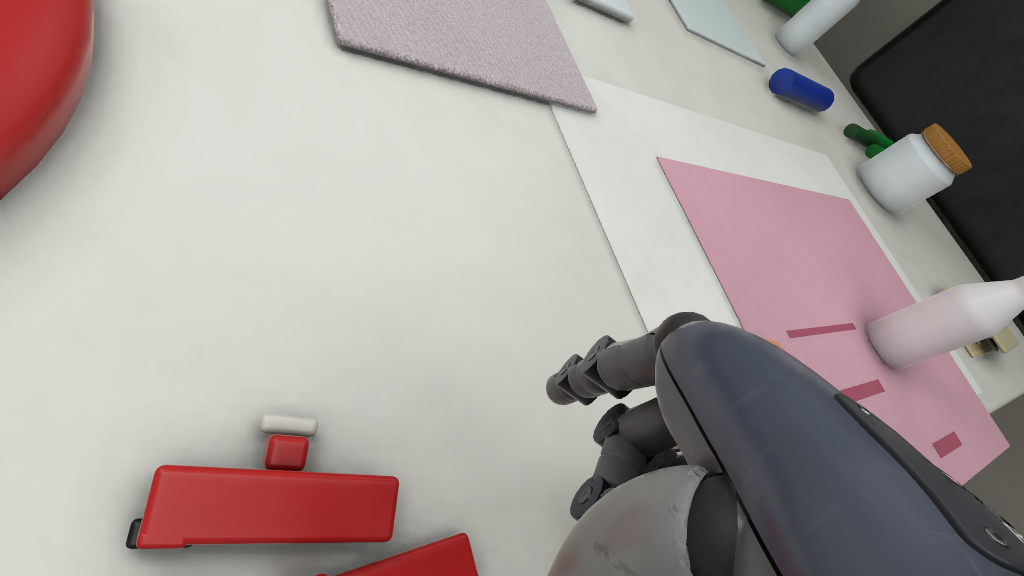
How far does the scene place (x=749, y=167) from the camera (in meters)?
0.700

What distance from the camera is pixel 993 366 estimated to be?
86.1 cm

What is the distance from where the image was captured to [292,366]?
0.837 feet

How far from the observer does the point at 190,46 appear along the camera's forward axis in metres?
0.314

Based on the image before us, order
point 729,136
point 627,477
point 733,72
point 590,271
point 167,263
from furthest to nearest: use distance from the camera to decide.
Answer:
point 733,72 > point 729,136 > point 590,271 > point 167,263 > point 627,477

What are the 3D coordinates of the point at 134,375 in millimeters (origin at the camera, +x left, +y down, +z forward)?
(153, 35, 219)

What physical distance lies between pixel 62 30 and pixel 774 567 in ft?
1.091

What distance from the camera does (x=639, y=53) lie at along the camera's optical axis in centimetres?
69.2

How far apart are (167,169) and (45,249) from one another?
66 mm

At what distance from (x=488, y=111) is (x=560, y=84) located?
0.350ft

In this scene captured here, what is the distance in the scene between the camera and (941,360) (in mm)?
730

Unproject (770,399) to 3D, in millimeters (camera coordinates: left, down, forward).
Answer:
(-46, 20, 96)

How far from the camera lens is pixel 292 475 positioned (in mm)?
208

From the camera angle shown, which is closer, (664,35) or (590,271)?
(590,271)

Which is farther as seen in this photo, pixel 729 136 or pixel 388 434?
pixel 729 136

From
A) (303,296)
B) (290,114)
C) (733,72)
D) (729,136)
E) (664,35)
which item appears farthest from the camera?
(733,72)

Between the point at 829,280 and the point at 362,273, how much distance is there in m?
0.585

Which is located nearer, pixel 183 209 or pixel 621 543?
pixel 621 543

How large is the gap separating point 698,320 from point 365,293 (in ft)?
0.670

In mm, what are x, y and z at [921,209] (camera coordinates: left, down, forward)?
(-853, -164, 1125)

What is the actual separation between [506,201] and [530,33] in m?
0.229

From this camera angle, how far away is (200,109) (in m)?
0.297

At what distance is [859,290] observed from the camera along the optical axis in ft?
2.267
